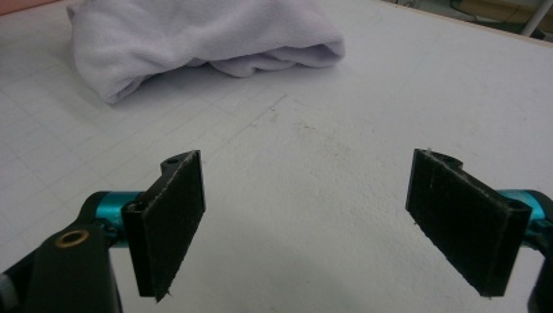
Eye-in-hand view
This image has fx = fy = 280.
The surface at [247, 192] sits 17.0 centimetres from the camera.
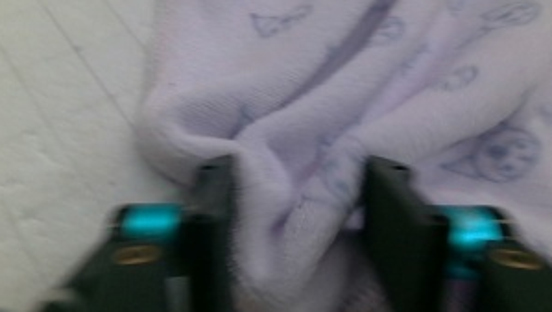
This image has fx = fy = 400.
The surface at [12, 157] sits 10.7 centimetres from the camera.
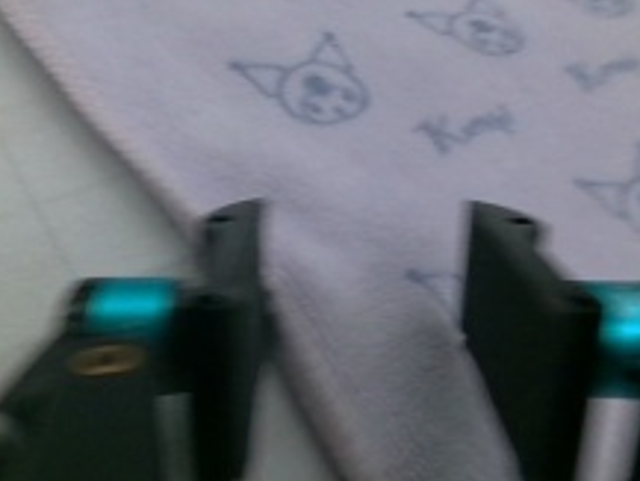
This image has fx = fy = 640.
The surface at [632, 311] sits 7.6 centimetres from the camera.
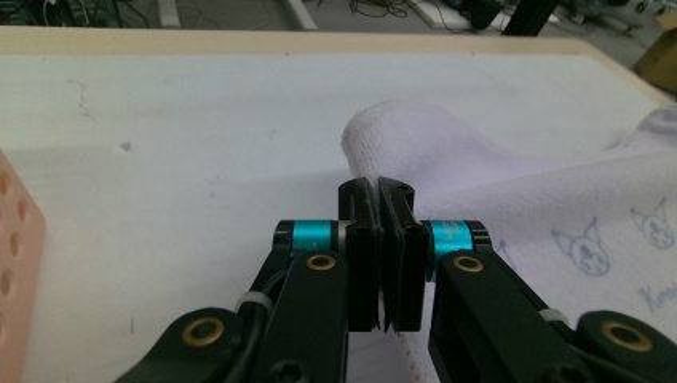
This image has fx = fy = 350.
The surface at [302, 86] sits 26.2 centimetres from the camera.
